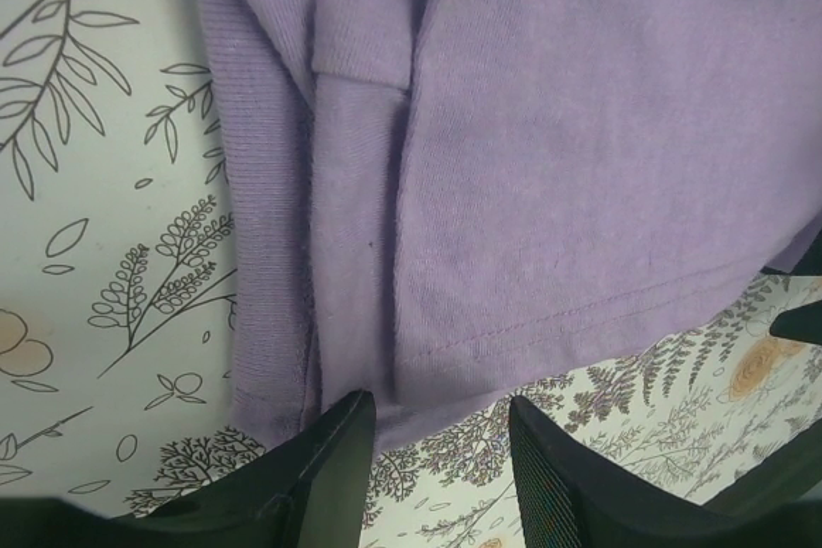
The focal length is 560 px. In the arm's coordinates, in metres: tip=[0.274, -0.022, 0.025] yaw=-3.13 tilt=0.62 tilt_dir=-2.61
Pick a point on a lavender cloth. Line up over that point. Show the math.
Lavender cloth: pixel (552, 177)
Going straight down, the gripper lands at: (434, 402)
Offset right in the picture ≈ 0.033 m
Offset up in the picture ≈ 0.056 m
Picture right, in the arm's axes = (cos(yaw), sin(yaw)) = (cos(-3.13), sin(-3.13)) = (-1.000, -0.012)
Picture up, in the arm's axes = (-sin(yaw), cos(yaw)) = (0.012, -1.000)
Move = offset right × picture right + offset up × picture up = 0.033 × (-1.000, -0.012) + 0.056 × (0.012, -1.000) = (-0.032, -0.056) m
Goal = tip + move = (0.274, -0.022) + (-0.032, -0.056) = (0.242, -0.078) m
Distance to move = √((-0.032)² + (-0.056)²) = 0.064 m
Already lined up (within 0.02 m)? 0.064 ≥ 0.02, so no
